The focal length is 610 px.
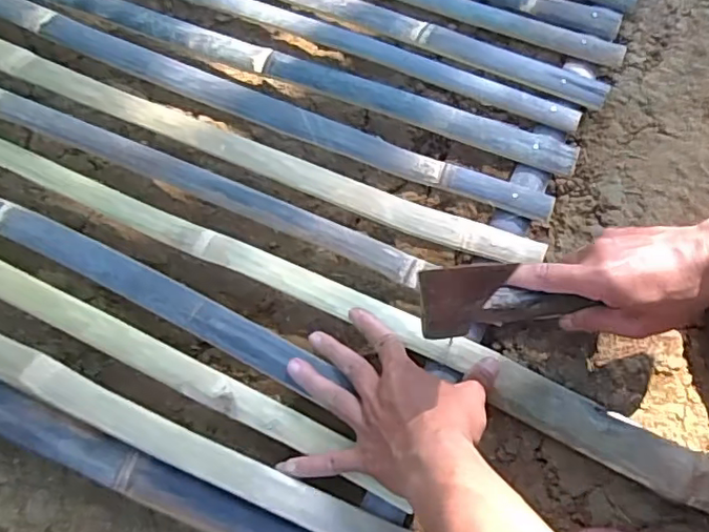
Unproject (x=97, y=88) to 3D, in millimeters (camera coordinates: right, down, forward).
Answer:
(-257, -184, 672)

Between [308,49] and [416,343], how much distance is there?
383 mm

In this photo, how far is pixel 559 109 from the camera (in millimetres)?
586

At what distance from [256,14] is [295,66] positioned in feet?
0.277

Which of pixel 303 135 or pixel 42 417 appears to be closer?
pixel 42 417

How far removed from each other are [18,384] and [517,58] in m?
0.543

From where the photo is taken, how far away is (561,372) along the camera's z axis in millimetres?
528

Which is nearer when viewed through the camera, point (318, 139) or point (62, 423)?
point (62, 423)

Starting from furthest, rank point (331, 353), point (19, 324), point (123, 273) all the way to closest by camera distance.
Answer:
point (19, 324)
point (123, 273)
point (331, 353)

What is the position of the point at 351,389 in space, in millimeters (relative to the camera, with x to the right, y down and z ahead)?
(2, 100, 518)

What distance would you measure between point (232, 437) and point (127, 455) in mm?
82

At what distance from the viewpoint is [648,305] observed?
41.3cm

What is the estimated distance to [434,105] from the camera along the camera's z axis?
0.606 metres

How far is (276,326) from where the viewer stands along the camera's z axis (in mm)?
610

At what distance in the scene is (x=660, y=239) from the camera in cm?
42.5

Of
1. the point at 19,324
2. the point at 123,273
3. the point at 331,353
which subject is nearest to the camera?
the point at 331,353

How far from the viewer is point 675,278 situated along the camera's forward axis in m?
0.405

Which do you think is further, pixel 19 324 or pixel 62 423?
pixel 19 324

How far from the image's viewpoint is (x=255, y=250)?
581 mm

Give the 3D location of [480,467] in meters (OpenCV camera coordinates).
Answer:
(0.079, 0.121, 0.371)

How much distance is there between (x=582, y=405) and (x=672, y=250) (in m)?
0.161

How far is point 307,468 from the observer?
1.642 ft

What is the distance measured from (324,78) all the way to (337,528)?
16.62 inches
